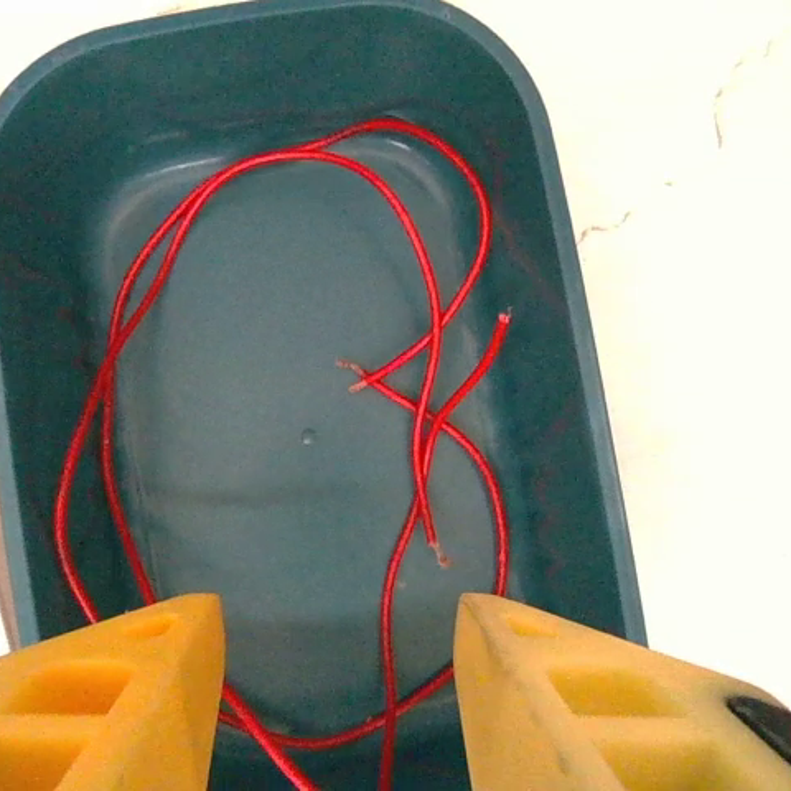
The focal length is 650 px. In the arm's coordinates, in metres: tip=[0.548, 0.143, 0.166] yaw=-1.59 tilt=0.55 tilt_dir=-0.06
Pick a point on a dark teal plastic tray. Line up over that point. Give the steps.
Dark teal plastic tray: pixel (266, 482)
Spot straight below the gripper: (328, 521)
Offset right in the picture ~ -0.023 m
Offset up in the picture ~ 0.015 m
Picture right, in the arm's axes = (cos(yaw), sin(yaw)) = (cos(-1.59), sin(-1.59)) = (-0.019, -1.000)
Picture up, in the arm's axes = (-sin(yaw), cos(yaw)) = (1.000, -0.019)
Move = offset right * picture right + offset up * picture up = -0.023 * (-0.019, -1.000) + 0.015 * (1.000, -0.019) = (0.015, 0.023) m
Goal = tip + move = (0.548, 0.143) + (0.015, 0.023) = (0.563, 0.166) m
Length of the move = sqrt(0.015**2 + 0.023**2) = 0.027 m
Lined up already (within 0.02 m)? 0.027 >= 0.02, so no
